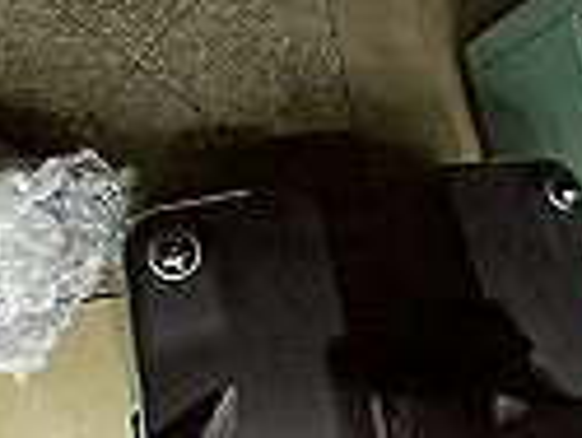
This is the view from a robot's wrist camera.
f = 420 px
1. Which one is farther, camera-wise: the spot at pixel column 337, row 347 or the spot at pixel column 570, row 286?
the spot at pixel column 570, row 286
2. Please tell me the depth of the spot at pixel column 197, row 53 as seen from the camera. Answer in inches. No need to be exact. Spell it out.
thirty inches
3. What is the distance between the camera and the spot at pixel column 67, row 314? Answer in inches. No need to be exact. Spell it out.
twenty-one inches
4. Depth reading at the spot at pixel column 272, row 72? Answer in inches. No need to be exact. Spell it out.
thirty-one inches
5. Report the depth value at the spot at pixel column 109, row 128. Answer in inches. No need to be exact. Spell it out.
twenty-seven inches
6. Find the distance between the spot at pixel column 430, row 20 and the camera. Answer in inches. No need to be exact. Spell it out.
thirty-six inches
